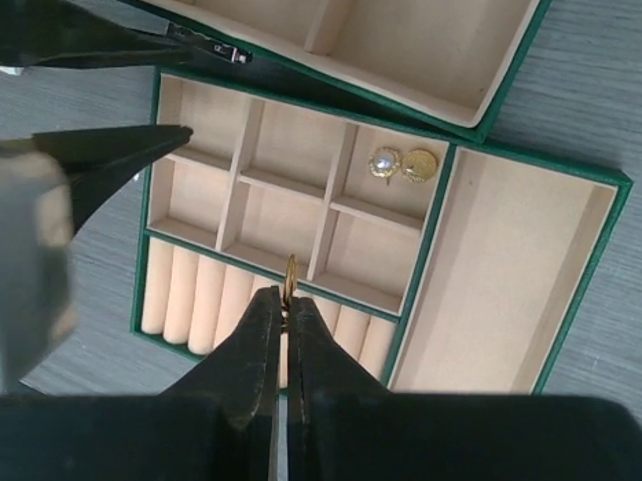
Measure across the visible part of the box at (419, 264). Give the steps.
Physical size: about 22.2 cm
Edge pixels: (145, 206), (580, 298)
Size in the image = sqrt((580 - 145)^2 + (298 - 206)^2) = 445 px
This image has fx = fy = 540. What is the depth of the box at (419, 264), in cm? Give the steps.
Distance from the camera = focal length * physical size / size in the image = 540 * 22.2 / 445 = 26.9 cm
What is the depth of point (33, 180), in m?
0.094
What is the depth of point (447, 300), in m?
0.262
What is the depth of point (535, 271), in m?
0.242
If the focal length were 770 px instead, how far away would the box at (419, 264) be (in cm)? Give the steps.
Distance from the camera = focal length * physical size / size in the image = 770 * 22.2 / 445 = 38.4 cm
